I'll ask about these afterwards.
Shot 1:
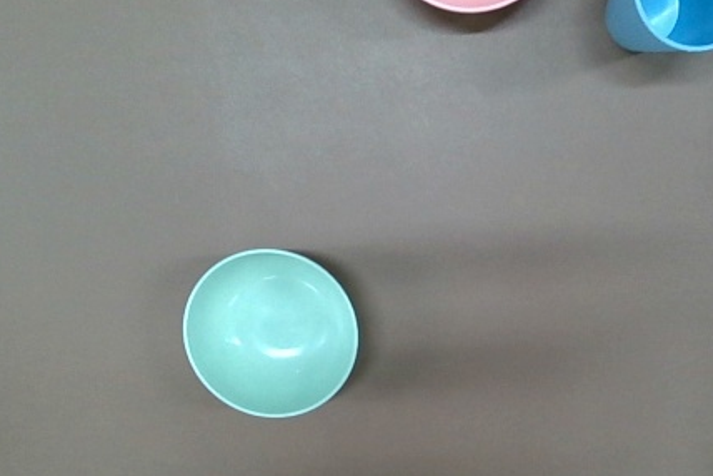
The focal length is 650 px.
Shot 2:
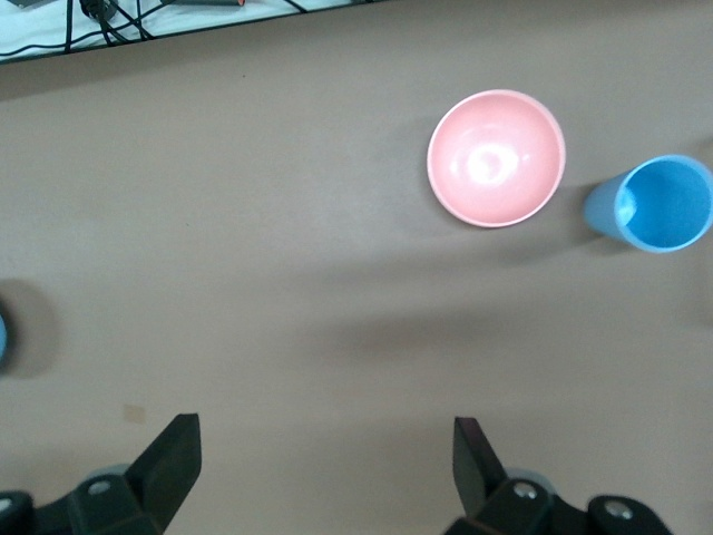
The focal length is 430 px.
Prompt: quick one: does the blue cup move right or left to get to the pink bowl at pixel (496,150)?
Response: left

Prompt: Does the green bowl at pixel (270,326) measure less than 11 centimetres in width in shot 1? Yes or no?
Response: no

